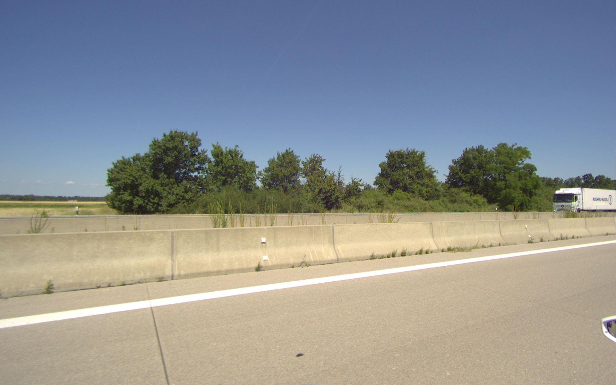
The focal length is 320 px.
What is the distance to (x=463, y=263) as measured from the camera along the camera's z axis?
723 centimetres

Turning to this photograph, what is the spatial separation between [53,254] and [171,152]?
27.2 metres

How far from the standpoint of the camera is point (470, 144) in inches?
2411

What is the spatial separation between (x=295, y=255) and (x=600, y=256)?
8300 mm

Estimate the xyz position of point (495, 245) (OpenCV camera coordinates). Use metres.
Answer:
(5.89, 1.56, 10.07)

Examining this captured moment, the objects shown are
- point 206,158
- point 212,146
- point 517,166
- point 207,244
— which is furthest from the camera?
point 517,166

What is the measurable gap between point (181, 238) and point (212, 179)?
2968 cm

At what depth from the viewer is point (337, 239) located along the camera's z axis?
752 cm

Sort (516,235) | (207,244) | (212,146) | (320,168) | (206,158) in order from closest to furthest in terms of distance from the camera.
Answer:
1. (207,244)
2. (516,235)
3. (206,158)
4. (212,146)
5. (320,168)

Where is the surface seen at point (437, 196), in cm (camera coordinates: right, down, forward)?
(2140, 20, 5324)

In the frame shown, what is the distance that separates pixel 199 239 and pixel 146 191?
2661 cm

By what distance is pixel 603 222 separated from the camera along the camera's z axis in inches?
628

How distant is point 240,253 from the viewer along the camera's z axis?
628 cm

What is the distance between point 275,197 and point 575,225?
78.9 ft

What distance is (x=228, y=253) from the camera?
609 cm

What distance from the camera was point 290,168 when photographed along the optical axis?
41.2 meters

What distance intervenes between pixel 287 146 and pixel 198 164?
1442 cm

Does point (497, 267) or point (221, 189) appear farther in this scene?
point (221, 189)

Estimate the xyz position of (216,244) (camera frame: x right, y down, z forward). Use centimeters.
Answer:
(-181, 93, 607)

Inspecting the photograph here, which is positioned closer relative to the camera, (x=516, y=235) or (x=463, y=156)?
(x=516, y=235)

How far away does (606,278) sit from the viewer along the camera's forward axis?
245 inches

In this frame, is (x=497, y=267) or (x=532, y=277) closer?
(x=532, y=277)

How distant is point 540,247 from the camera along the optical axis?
9.82 m
